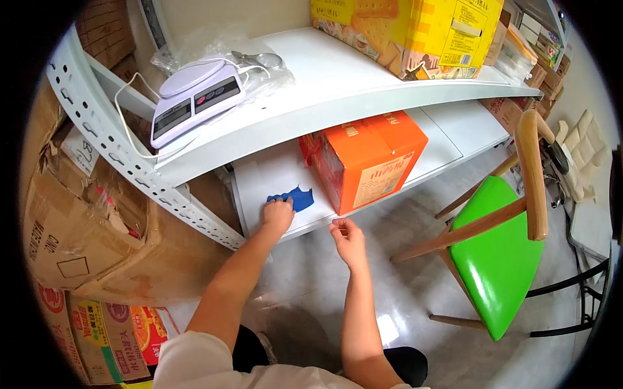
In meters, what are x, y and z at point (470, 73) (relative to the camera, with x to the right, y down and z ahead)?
(0.329, -0.272, 0.283)

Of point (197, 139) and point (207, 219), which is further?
point (207, 219)

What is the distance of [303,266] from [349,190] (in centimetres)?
46.5

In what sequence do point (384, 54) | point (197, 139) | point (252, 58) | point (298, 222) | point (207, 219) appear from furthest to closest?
point (298, 222), point (207, 219), point (252, 58), point (384, 54), point (197, 139)

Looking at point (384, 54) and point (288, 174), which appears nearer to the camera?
point (384, 54)

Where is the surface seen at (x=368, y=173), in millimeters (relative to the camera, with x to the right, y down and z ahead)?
(103, -50, 434)

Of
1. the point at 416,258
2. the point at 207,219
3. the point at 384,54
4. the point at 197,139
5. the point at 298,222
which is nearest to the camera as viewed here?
the point at 197,139

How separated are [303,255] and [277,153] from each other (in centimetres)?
42.3

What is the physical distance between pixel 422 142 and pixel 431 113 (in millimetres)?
558

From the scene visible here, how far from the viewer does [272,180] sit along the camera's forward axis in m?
0.68

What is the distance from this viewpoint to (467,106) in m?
0.83

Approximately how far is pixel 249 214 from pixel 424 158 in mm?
706

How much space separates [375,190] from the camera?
1.763ft

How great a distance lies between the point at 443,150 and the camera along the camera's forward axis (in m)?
0.75

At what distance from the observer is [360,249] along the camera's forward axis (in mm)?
405

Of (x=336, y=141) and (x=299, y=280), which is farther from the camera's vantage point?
(x=299, y=280)

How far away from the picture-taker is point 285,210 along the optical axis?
52.5cm

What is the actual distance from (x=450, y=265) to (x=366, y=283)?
22.8 cm

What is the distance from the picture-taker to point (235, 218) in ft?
2.41

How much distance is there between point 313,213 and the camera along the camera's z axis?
0.61m

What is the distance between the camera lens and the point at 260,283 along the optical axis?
75.9 cm

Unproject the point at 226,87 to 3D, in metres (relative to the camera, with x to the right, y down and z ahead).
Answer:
(-0.130, -0.150, 0.221)

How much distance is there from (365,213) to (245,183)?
536mm
